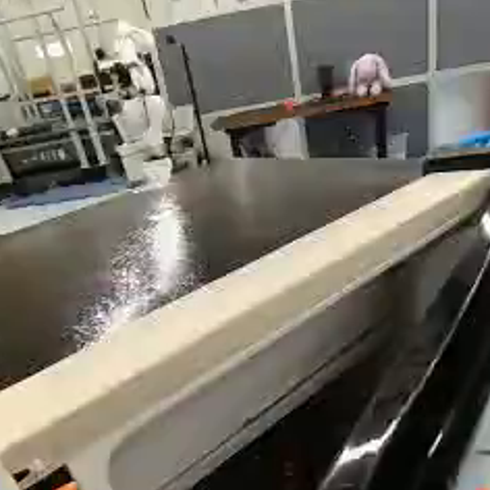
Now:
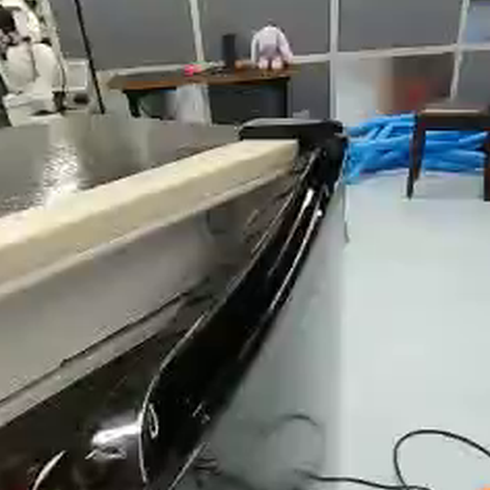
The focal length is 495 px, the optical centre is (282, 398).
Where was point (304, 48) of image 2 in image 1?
[402, 71]
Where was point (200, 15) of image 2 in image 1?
[297, 51]
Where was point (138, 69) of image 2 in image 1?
[239, 109]
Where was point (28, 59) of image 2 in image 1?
[142, 109]
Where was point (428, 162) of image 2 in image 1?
out of view
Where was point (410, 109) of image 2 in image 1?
out of view
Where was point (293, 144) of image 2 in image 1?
out of view
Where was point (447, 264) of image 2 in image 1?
out of view
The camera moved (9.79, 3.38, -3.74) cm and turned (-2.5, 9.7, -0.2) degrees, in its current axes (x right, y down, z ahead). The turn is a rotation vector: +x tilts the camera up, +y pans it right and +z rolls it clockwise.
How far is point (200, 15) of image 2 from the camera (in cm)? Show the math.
In image 1: (297, 51)
Lens distortion: too large to triangulate
Estimated depth ≈ 294.5 cm
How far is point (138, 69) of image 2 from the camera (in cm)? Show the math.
In image 1: (239, 109)
Lens distortion: too large to triangulate
Estimated depth ≈ 301.8 cm
